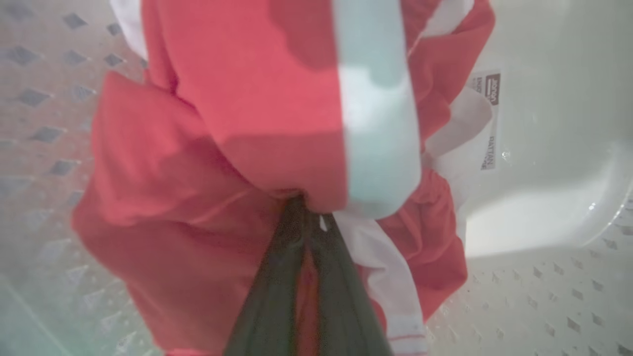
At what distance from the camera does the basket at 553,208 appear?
6.1 inches

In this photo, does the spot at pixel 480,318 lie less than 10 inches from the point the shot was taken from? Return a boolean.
true

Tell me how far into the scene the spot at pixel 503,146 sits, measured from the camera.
6.0 inches

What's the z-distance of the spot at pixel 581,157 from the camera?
5.4 inches

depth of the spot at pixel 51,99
3.5 inches

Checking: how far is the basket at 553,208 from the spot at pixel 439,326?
4.3 inches

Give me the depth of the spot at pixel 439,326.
6.1 inches

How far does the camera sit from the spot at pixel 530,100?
5.6 inches

